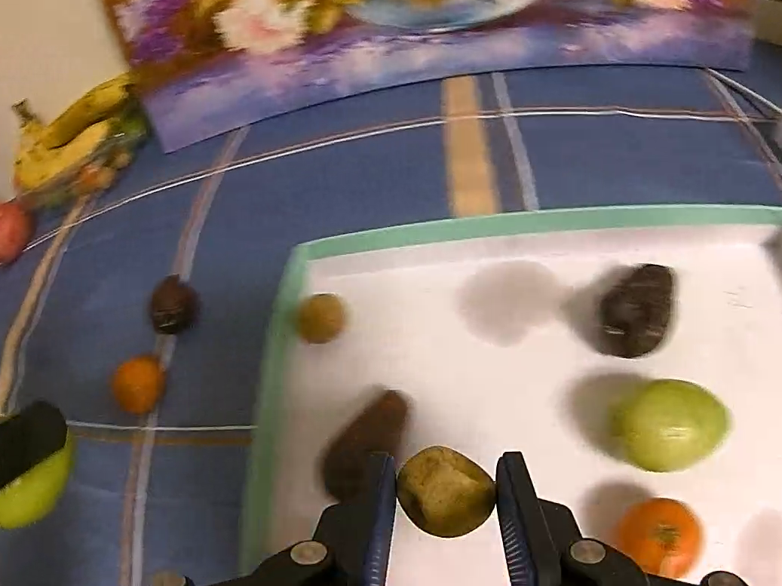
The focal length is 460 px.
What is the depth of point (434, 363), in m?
0.225
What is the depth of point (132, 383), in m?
0.226
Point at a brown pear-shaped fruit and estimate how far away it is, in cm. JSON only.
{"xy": [367, 441], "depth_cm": 18.5}
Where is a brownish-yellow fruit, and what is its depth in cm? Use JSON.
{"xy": [446, 492], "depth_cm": 11.1}
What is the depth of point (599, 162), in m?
0.270
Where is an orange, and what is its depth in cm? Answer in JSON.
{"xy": [659, 534], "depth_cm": 14.4}
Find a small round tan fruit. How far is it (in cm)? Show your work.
Location: (321, 318)
Edge pixels: (295, 319), (347, 319)
Apparent size = 347 - 295 = 52 px
Physical size ≈ 2.7 cm
Distance = focal length × physical size / apparent size = 460 × 2.7 / 52 = 23.9 cm
